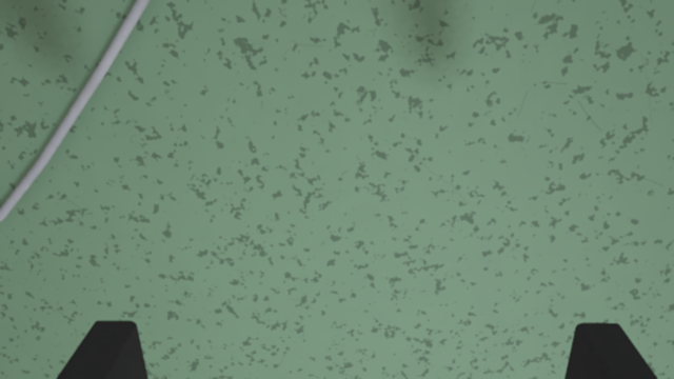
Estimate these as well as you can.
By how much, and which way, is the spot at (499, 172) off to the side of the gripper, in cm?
right: 5.7cm
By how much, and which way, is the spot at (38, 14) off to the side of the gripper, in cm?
left: 11.1cm
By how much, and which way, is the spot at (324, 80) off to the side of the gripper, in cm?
left: 1.1cm
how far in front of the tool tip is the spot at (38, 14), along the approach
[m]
0.091m
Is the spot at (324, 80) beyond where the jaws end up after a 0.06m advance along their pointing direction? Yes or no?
yes
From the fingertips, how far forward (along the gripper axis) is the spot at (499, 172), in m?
0.091m
